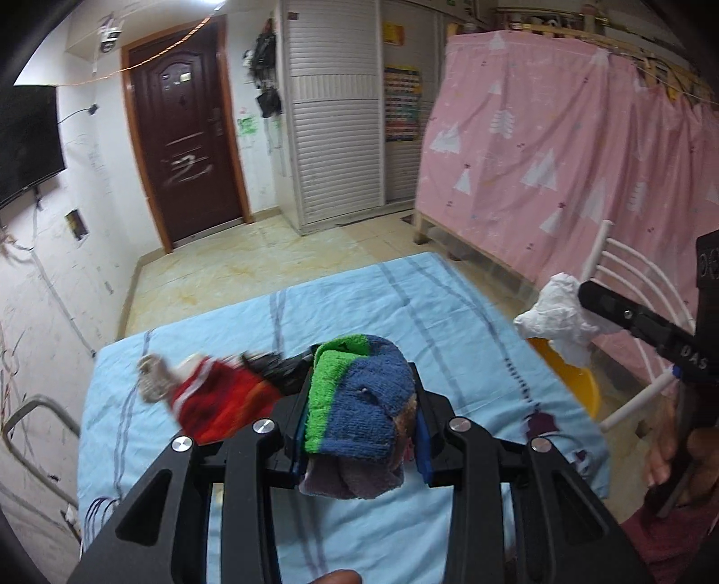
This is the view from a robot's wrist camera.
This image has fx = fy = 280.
Relative to the camera, is the spot at pixel <175, 305> nearer than the spot at pixel <304, 212>? Answer yes or no.
Answer: Yes.
The spot at pixel <186, 172> closer than the spot at pixel <162, 407>? Answer yes or no.
Answer: No.
please estimate depth for the spot at pixel <403, 252>
A rough figure will do.
Answer: Approximately 186 cm.
Give me the depth of the spot at pixel <401, 148>. A rough figure will do.
Answer: Approximately 205 cm.
how far away is the spot at pixel <152, 161> from the camera in this shot
A rough figure will do.
Answer: Approximately 157 cm.
how far is it the spot at pixel <401, 148> to the spot at pixel <162, 407>
A rough figure will do.
Answer: Approximately 239 cm.
What's the length of the vector from the spot at pixel <175, 305> to the spot at pixel <186, 172>? A rough figure will do.
Answer: Approximately 121 cm.
